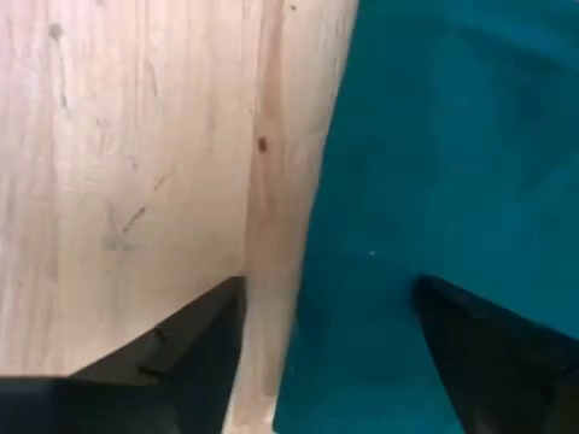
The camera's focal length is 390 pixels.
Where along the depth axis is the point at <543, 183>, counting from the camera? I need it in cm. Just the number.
10.4

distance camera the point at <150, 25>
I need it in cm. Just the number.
8.5

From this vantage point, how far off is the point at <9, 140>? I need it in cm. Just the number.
8.3

